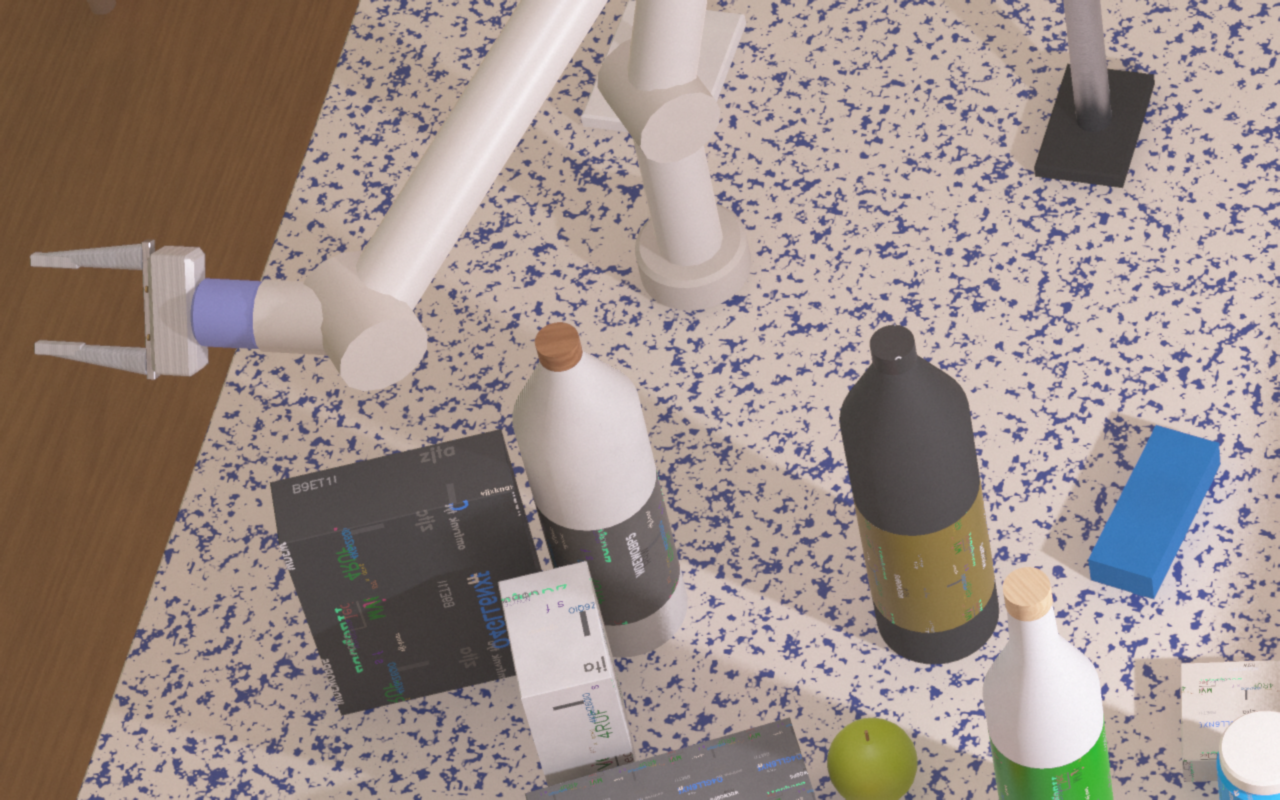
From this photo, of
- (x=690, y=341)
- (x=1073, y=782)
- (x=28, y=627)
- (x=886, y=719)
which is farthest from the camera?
(x=28, y=627)

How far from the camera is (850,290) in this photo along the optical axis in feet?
10.874

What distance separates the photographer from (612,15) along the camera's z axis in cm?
352.7

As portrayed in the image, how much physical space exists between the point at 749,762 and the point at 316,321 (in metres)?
0.419

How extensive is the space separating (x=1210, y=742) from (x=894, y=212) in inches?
22.11

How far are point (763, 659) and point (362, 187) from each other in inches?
22.63

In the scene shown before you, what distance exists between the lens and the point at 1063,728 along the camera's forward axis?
281.9cm

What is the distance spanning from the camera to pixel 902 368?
2.877 meters

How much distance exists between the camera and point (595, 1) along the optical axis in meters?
2.975

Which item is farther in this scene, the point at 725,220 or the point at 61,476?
the point at 61,476

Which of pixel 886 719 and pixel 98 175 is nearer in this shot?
pixel 886 719

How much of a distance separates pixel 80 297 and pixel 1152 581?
5.427 ft

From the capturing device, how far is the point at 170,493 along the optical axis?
425.9cm

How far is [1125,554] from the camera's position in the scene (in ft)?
10.154

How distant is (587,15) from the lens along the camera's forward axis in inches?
117.13

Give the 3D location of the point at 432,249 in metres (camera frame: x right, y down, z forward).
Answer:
(-0.140, -0.102, 2.963)

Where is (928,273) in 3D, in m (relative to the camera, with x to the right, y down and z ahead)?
(0.218, -0.096, 3.313)
